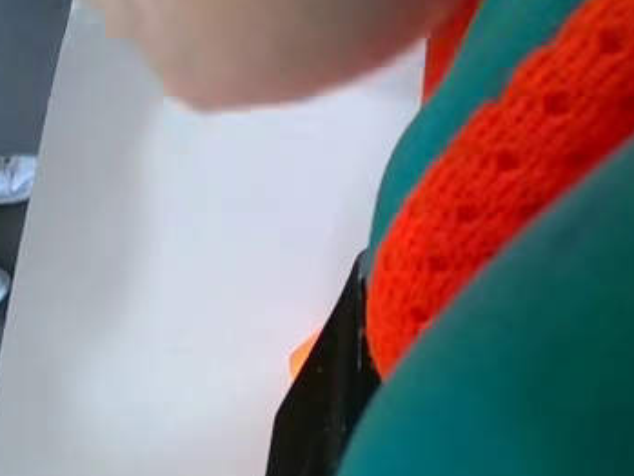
proximity winner the spot at (182, 302) vs the spot at (300, 431) - The spot at (300, 431)
direct distance the spot at (155, 322)–the spot at (609, 93) - 0.255 meters
nearer of the spot at (155, 322) and the spot at (462, 467) - The spot at (462, 467)
farther of the spot at (237, 211) and the spot at (609, 93) - The spot at (237, 211)
the spot at (53, 157) observed depth - 0.341 meters
direct distance the spot at (462, 467)–the spot at (237, 211) - 0.255 meters
